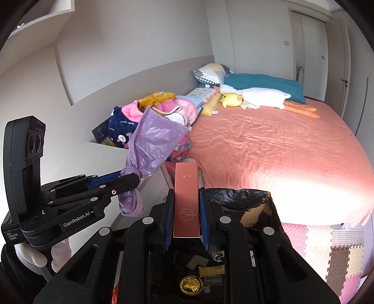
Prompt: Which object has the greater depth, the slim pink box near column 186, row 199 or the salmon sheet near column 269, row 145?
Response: salmon sheet

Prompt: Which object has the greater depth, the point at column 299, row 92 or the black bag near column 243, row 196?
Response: point at column 299, row 92

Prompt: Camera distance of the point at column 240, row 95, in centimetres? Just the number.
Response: 125

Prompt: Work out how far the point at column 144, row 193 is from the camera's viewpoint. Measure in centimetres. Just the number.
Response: 37

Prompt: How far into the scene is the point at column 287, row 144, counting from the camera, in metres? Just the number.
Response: 0.77

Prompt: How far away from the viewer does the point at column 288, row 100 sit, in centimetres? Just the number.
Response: 118

